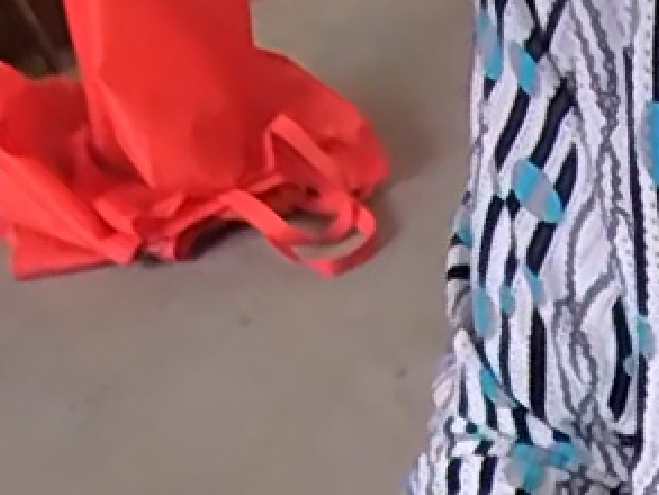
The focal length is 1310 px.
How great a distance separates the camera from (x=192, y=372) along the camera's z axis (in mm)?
1375

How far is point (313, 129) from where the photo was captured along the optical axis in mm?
1603

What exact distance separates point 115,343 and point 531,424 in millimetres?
1169

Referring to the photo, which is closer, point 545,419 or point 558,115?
point 558,115

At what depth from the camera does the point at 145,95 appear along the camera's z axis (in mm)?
1489

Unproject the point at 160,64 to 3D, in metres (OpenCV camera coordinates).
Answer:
(-0.189, -0.208, 1.515)

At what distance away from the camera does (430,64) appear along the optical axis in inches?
79.63

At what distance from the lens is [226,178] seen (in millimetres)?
1594

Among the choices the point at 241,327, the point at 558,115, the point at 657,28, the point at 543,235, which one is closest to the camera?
the point at 657,28

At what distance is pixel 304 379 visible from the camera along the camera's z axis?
130.5 cm

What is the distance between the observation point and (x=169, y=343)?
1434 mm

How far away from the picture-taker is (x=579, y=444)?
1.102ft

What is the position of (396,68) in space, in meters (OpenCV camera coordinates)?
(0.101, -0.269, 1.974)

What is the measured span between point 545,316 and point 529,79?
0.065m

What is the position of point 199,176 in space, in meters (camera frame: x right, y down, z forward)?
(-0.153, -0.084, 1.584)

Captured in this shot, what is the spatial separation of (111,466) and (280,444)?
0.494 feet

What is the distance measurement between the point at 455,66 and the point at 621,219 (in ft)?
5.957

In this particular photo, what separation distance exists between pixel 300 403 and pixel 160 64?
18.03 inches

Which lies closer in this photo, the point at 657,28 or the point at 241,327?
the point at 657,28

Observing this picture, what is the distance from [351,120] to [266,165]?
166 millimetres

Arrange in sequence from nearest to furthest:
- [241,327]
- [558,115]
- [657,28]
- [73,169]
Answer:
[657,28], [558,115], [241,327], [73,169]

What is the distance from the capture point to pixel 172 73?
153.2cm

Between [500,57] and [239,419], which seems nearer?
[500,57]
